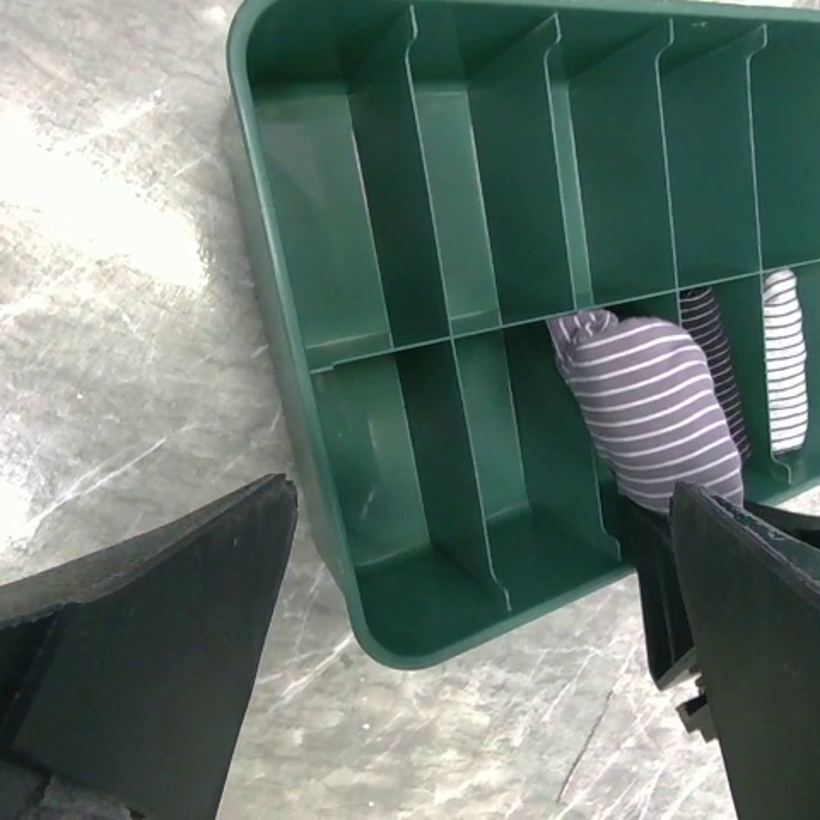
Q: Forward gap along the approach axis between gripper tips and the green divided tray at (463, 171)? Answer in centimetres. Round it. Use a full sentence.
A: Moving straight along its axis, the tool tip reaches the level of the green divided tray at (463, 171) after 21 centimetres.
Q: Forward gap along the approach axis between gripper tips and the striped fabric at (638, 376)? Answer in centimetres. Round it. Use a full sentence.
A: Moving straight along its axis, the tool tip reaches the level of the striped fabric at (638, 376) after 10 centimetres.
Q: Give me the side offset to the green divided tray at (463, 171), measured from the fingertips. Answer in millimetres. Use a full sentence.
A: Laterally, the green divided tray at (463, 171) lies away from the gripper tips by 19 millimetres to the left.
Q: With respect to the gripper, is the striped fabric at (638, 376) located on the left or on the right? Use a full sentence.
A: To grasp the striped fabric at (638, 376), the jaws have to slide right.
